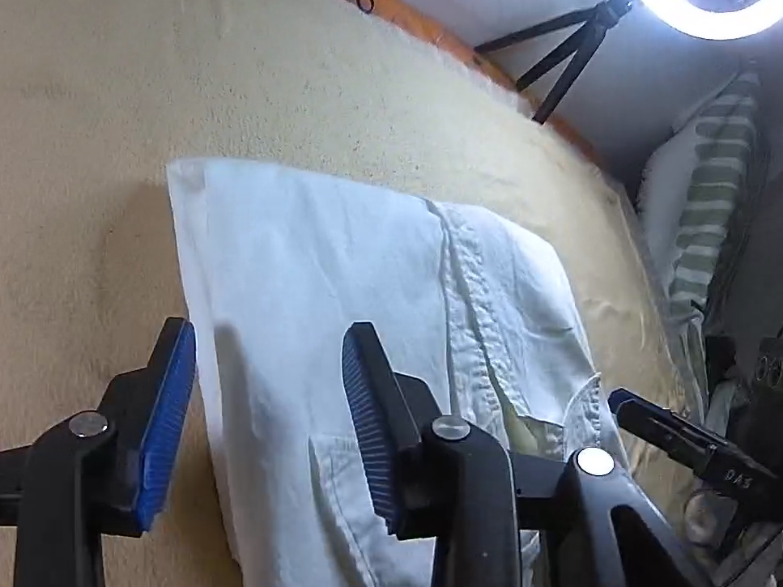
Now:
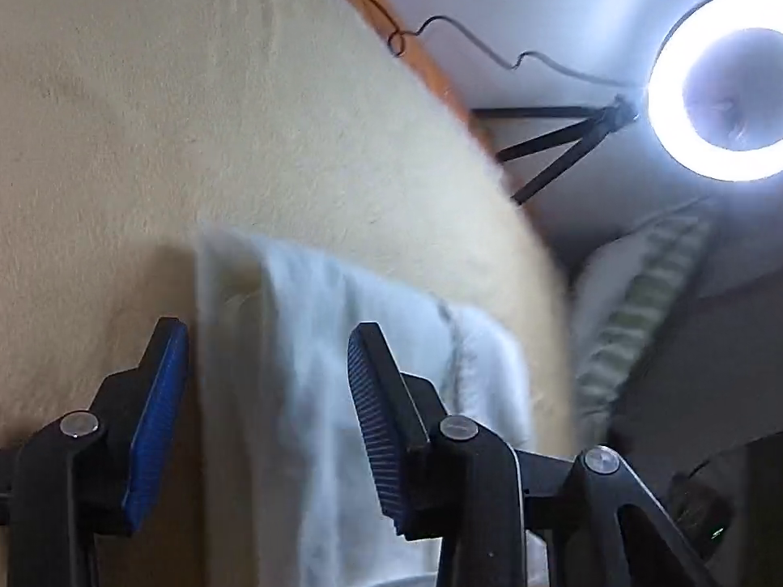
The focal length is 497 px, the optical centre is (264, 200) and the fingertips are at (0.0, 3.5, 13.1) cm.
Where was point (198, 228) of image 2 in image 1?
[172, 168]
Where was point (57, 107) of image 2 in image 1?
[38, 104]
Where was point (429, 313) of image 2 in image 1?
[412, 206]
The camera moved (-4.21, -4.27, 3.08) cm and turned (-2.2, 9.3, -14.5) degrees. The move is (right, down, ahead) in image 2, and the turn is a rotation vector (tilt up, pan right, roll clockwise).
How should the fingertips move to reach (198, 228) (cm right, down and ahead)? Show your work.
Same point in image 1: (172, 168)
Lens distortion: small
Corrected for the turn = (172, 168) rotated by (2.2, -9.3, 14.5) degrees = (100, 114)
Parallax in y = 114 - 228 = -114 px
Pixels from centre = 114 - 200 = -86 px
Depth = (focal length · move down - pixels from centre · move ahead) / parallax = (497 · (-4.27) - (-86) · 3.08) / (-114) = (-2122.19 - (-264.88)) / (-114) = -1857.31 / (-114) = 16.3 cm
Right of the camera = (x - centre x) · depth / focal length = (198 - 264) · 16.3 / 497 = -2.2 cm
Down from the camera = (y - centre y) · depth / focal length = (228 - 200) · 16.3 / 497 = 0.9 cm
From the fingertips = (right, down, depth) - fingertips = (-2.2, 0.9, 16.3) - (0.0, 3.5, 13.1) = (-2.2, -2.6, 3.2) cm
Between the fingers? no
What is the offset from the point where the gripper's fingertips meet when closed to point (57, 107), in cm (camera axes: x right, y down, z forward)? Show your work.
Same point in image 1: (38, 104)
Lens distortion: too large to triangulate
Estimated depth ≈ 13.4 cm
Right of the camera ≈ -6.0 cm
Down from the camera ≈ -2.7 cm
From the fingertips = (right, down, depth) - fingertips = (-6.0, -2.7, 13.4) - (0.0, 3.5, 13.1) = (-6.0, -6.2, 0.3) cm
Between the fingers? no
